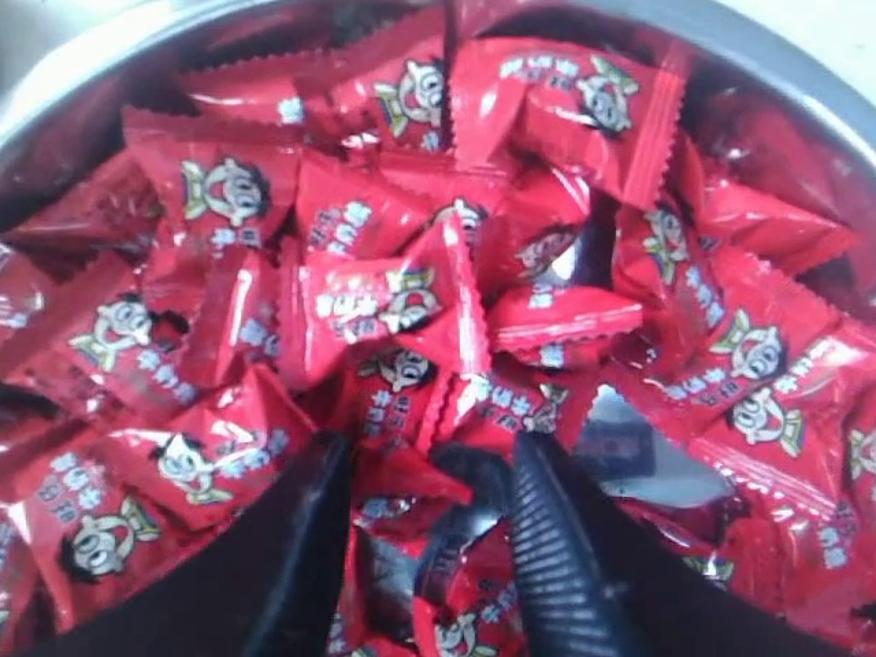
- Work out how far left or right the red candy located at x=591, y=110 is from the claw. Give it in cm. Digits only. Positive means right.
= 2.7
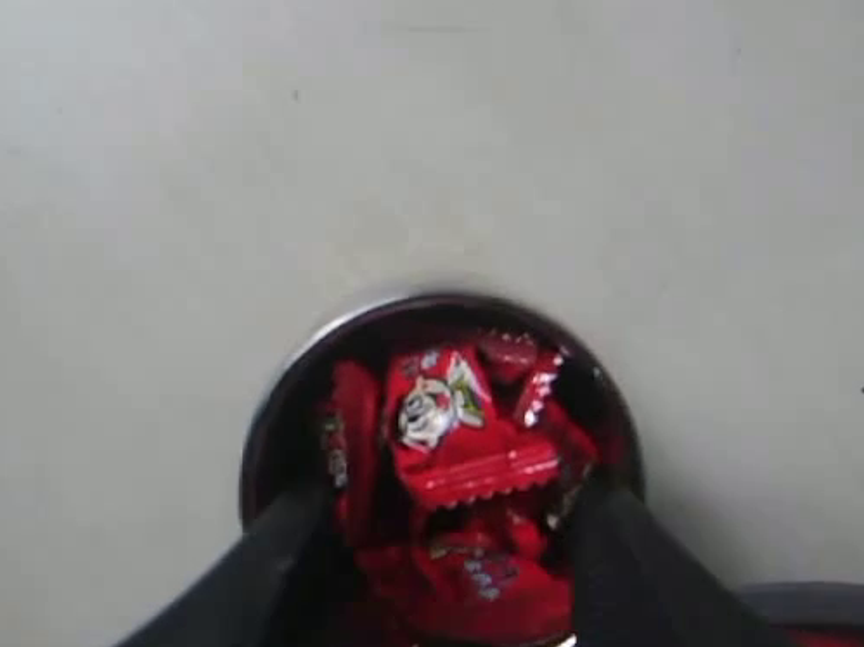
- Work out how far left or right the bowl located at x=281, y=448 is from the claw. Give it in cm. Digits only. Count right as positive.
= -3.0
